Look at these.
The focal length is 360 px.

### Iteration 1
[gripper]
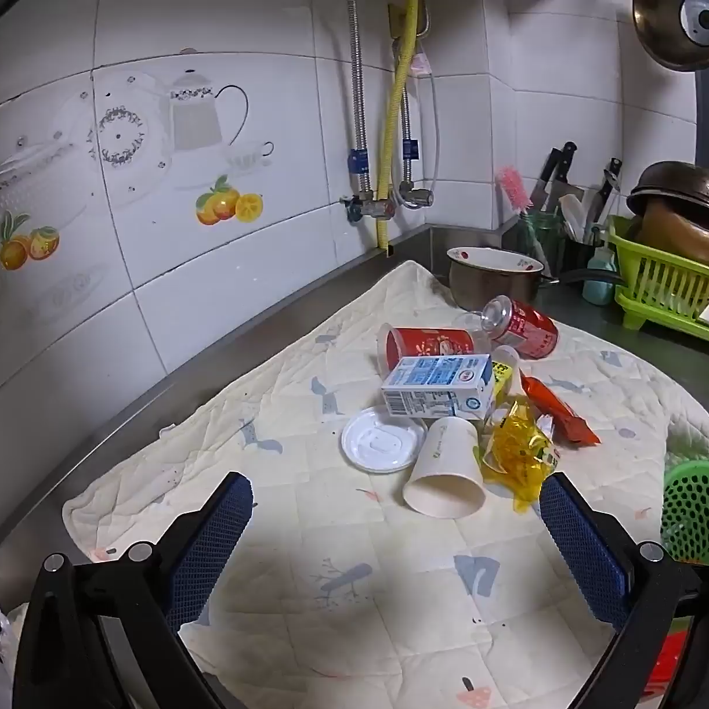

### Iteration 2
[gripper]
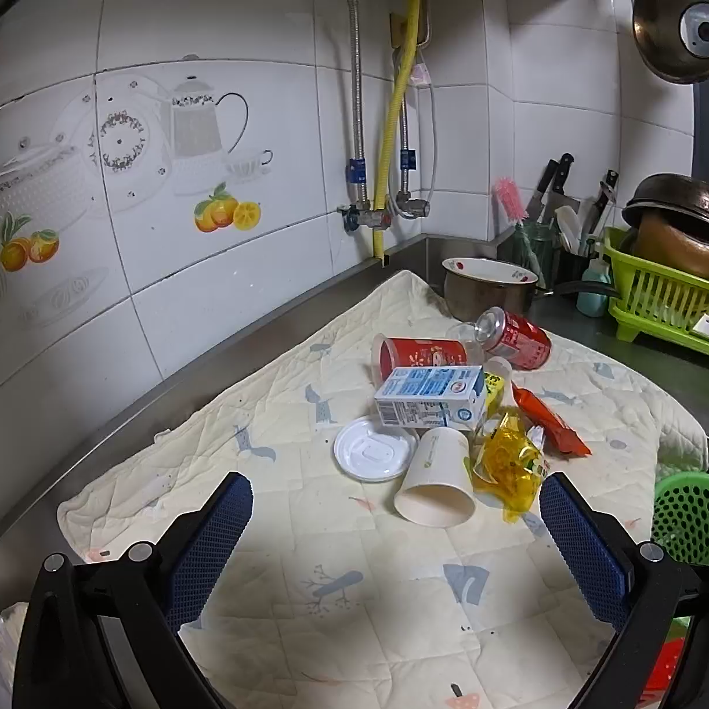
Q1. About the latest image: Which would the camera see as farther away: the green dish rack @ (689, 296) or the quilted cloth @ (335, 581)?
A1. The green dish rack

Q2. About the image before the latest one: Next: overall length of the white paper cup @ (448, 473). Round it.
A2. ~4 inches

